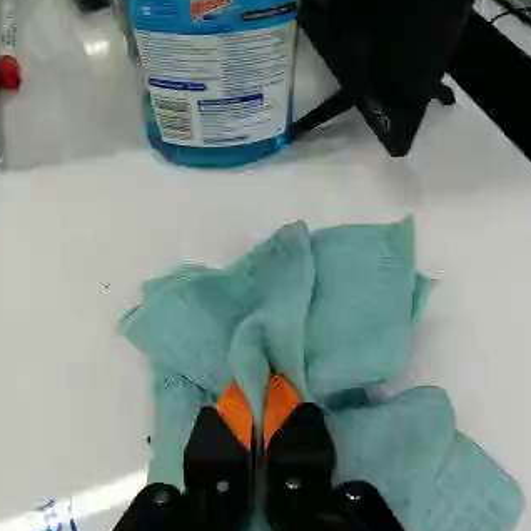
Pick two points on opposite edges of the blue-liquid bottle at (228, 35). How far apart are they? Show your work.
Real size ≈ 9.2 cm
Opposite edges: (139, 50), (294, 25)
Size in pixels = √((294 − 139)² + (50 − 25)²) = 157 px
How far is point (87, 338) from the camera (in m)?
0.243
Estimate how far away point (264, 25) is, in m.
0.226
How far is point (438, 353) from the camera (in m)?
0.241
